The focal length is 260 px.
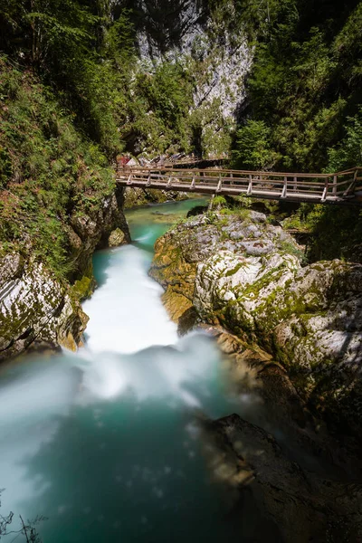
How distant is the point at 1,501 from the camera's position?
130 inches

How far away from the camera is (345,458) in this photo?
3736 millimetres

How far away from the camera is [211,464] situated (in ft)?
12.4

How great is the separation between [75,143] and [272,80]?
16246 millimetres

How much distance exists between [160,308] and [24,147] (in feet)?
19.3

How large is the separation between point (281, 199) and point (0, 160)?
972 centimetres

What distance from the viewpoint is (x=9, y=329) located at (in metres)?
4.76

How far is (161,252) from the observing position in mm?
11352

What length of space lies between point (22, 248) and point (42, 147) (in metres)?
3.40

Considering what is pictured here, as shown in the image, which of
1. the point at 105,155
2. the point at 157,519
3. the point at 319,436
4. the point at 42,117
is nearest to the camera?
the point at 157,519

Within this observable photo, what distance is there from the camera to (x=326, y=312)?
16.2ft

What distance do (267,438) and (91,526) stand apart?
2629 mm

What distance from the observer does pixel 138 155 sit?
78.1 ft

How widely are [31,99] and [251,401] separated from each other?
958cm

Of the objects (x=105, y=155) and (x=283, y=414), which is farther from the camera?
(x=105, y=155)

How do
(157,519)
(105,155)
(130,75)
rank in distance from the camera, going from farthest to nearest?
1. (130,75)
2. (105,155)
3. (157,519)

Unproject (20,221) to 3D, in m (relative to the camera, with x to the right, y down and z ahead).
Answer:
(-3.43, -1.07, 5.49)

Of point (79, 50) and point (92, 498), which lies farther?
point (79, 50)

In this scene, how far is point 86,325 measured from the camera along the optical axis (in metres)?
7.14

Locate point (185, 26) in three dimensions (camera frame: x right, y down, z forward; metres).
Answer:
(0.52, -25.47, 26.77)

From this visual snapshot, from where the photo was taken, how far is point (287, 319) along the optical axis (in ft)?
17.6

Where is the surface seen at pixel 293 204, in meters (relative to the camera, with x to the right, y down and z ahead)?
(6.42, -3.84, 14.66)

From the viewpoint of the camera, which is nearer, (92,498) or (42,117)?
(92,498)
